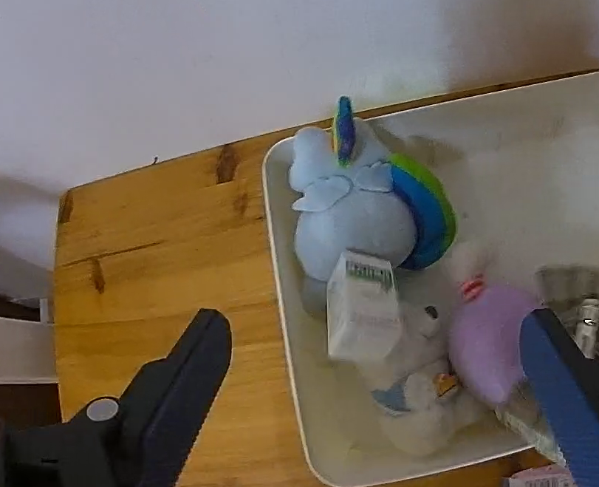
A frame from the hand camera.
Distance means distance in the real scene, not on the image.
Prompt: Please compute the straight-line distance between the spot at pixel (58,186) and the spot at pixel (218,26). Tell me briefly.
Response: 29 cm

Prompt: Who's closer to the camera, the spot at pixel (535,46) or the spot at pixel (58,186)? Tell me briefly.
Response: Closer: the spot at pixel (535,46)

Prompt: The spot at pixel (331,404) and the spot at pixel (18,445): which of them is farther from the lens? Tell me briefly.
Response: Looks like the spot at pixel (331,404).

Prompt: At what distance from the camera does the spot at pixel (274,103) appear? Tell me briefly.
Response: I'd estimate 39 cm.

